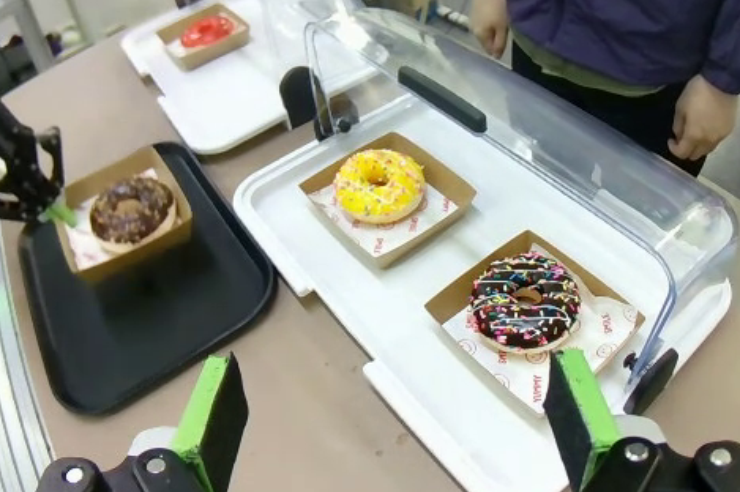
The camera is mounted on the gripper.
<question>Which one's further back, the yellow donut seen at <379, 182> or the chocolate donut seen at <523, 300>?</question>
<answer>The yellow donut</answer>
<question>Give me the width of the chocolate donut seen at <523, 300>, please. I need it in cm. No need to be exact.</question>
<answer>9 centimetres</answer>
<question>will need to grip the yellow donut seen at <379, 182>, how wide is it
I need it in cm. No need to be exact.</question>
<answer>9 centimetres</answer>
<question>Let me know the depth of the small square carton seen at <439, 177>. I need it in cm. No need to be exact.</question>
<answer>61 centimetres</answer>
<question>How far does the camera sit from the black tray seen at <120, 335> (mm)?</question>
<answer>506 millimetres</answer>
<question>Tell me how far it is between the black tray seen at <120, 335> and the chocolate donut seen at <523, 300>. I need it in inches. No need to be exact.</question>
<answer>16 inches</answer>
